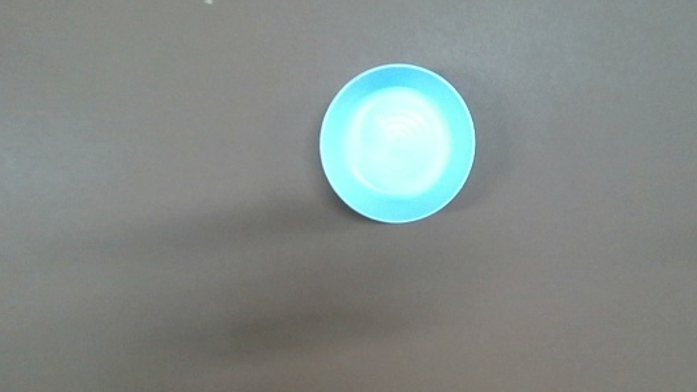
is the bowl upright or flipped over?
upright
width of the blue bowl at [397, 144] (mm)? Roughly is fine.
127 millimetres
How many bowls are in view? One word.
One
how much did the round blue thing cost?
can't tell from the photo
